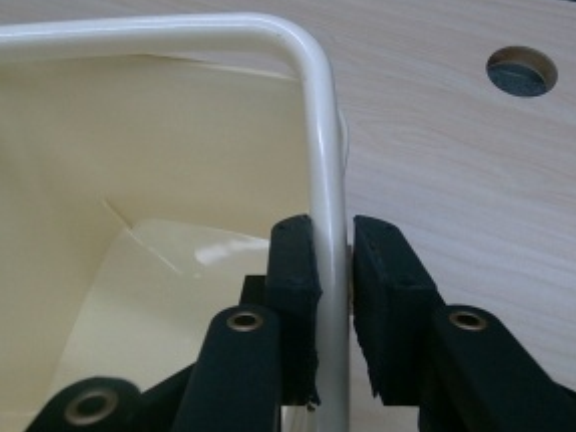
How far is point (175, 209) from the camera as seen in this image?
10.57 inches

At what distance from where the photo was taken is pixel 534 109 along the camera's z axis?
0.304 m

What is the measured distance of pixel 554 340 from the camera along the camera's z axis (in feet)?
0.776

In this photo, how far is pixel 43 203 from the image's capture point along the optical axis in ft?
0.728

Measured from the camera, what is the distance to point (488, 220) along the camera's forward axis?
27.1 cm

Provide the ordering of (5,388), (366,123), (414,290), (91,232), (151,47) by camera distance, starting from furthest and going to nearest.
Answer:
(366,123) → (91,232) → (5,388) → (151,47) → (414,290)

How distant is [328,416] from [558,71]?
0.335m

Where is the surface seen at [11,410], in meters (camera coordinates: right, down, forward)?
(-0.139, 0.098, 0.218)

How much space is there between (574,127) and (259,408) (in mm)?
325

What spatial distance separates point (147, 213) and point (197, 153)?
0.280ft

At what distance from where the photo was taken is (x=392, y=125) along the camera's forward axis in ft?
1.010

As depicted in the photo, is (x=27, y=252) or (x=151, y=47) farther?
(x=27, y=252)

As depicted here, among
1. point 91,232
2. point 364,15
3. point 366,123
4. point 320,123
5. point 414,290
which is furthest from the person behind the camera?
point 364,15

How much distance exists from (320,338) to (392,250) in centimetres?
2.2

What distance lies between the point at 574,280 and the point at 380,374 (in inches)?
9.10

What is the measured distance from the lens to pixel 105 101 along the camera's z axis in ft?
0.598

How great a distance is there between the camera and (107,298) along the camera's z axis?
26.6 centimetres

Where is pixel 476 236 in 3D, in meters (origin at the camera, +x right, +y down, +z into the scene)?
(0.116, 0.012, 0.267)

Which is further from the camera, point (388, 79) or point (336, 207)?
point (388, 79)

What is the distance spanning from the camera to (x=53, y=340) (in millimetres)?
243

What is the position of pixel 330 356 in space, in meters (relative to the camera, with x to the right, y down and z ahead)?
(0.008, 0.028, 0.085)

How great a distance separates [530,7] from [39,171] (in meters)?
0.372

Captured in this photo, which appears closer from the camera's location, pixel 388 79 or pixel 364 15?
pixel 388 79
